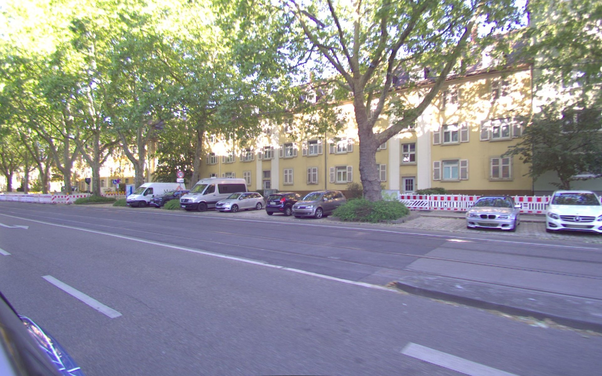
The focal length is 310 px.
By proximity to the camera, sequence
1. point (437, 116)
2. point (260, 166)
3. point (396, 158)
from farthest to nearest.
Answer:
1. point (260, 166)
2. point (396, 158)
3. point (437, 116)

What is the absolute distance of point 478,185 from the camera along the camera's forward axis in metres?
24.3

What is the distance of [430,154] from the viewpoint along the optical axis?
26408 mm

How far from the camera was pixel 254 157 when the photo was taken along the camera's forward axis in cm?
3906

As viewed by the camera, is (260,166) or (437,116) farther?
(260,166)

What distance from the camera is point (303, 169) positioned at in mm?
34499

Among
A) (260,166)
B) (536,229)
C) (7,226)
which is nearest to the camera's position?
(536,229)

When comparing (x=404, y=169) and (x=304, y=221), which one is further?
(x=404, y=169)

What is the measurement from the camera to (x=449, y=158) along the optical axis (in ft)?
83.9

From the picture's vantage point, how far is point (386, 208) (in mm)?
15406

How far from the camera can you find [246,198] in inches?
946

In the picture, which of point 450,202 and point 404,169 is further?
point 404,169

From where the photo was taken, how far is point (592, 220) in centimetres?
1071

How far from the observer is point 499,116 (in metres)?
23.5

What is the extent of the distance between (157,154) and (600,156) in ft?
150

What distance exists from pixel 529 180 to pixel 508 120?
458cm

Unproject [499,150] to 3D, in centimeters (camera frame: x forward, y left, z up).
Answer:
(2349, -1527, 267)

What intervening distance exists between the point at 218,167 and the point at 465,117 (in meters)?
30.6

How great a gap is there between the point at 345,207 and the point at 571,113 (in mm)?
15096

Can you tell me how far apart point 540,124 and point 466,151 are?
6611mm

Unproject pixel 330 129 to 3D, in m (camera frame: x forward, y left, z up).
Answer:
(27.40, -3.02, 4.85)

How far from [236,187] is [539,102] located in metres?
23.3

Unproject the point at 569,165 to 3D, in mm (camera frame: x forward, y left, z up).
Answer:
(17766, -15538, 1160)
